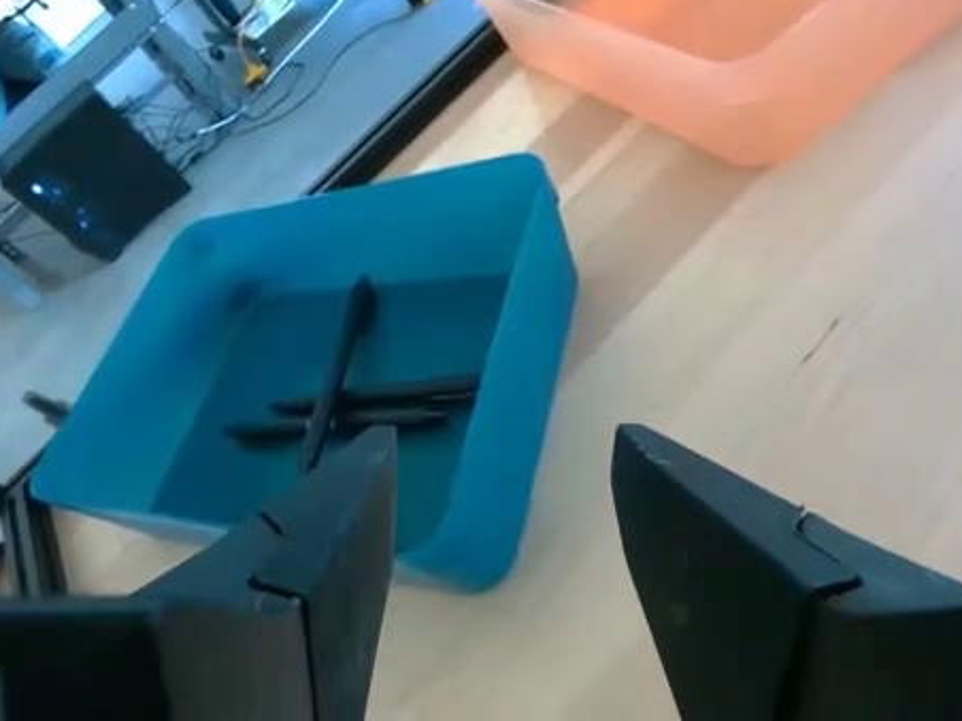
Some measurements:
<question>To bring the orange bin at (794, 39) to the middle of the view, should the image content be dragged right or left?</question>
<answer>left</answer>
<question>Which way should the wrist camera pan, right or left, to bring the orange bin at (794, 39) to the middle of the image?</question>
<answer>right</answer>
